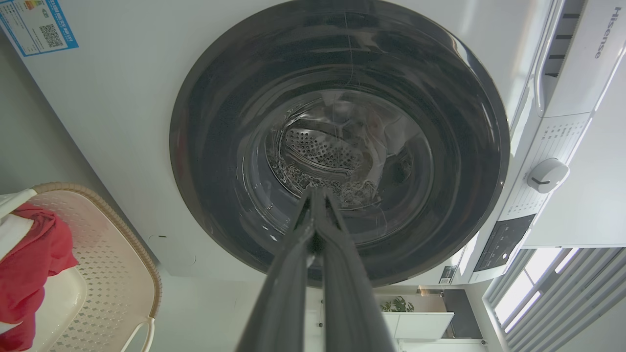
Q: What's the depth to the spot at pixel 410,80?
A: 286 millimeters
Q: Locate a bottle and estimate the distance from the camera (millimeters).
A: I'd need a view that shows the bottle, and this one doesn't.
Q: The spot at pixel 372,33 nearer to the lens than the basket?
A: yes
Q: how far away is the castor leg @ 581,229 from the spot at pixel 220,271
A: I don't see the castor leg anywhere in the frame.
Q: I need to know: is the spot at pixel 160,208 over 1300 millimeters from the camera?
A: no
